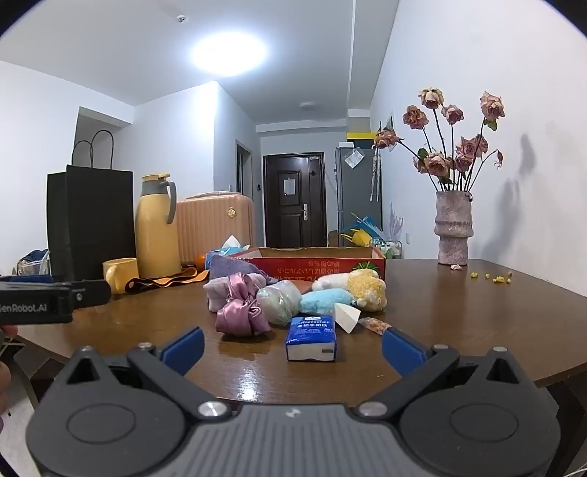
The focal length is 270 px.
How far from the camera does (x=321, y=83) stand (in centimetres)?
301.0

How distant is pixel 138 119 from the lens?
2933 mm

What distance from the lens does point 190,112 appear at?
2.831m

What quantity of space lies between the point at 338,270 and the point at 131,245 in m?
0.586

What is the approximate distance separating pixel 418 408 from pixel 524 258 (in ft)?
2.847

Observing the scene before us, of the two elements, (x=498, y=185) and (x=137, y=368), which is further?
(x=498, y=185)

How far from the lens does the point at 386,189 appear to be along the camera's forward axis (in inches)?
111.11

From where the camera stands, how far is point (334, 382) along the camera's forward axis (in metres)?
0.237

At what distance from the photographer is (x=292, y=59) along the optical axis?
2.390 metres

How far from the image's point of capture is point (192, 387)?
0.064 metres

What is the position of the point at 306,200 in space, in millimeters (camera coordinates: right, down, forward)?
(206, -1183, 4983)

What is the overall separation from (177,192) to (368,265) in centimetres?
306.5

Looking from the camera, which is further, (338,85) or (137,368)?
(338,85)

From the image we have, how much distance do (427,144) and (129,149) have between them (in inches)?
140.58

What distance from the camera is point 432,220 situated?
4.896 feet

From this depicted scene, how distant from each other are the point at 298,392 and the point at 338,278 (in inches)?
10.49

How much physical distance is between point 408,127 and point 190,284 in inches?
75.68

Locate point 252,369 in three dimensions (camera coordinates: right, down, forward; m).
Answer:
(-0.044, 0.108, 0.265)

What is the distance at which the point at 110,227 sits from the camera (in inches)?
23.53

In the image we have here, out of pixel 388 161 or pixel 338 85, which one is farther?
pixel 338 85

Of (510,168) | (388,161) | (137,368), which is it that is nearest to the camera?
(137,368)

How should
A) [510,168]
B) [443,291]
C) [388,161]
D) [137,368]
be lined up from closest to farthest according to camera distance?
[137,368] → [443,291] → [510,168] → [388,161]

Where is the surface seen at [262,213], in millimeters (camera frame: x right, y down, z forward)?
(-603, -953, 5042)
